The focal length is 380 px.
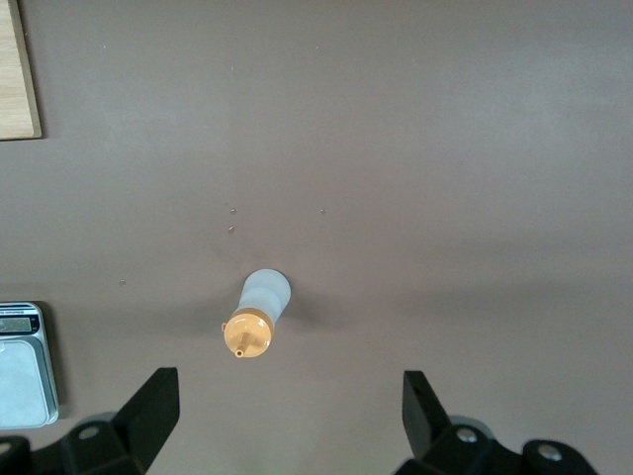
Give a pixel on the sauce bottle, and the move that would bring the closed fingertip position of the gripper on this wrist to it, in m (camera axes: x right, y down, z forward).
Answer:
(255, 317), offset (-0.057, 0.024, 0.248)

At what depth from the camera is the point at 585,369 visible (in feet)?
1.98

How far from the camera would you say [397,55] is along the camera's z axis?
517mm

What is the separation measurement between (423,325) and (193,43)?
525 mm

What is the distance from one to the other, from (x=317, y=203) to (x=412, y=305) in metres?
0.21

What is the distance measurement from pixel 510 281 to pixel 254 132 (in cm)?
43.9

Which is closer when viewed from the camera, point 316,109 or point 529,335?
point 316,109

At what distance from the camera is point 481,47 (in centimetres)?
51.4

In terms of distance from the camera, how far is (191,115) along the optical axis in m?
0.53

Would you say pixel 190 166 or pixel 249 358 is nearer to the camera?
pixel 190 166

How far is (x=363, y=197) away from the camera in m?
0.55

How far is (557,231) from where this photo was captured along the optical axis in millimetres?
560

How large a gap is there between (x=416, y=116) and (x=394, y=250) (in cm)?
19.4

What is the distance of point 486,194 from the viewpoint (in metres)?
0.55

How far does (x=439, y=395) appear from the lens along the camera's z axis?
2.012 ft

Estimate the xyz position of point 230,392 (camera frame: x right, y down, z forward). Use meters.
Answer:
(-0.142, 0.248, 0.616)

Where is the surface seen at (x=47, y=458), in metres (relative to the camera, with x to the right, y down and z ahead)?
(-0.073, 0.059, 0.102)
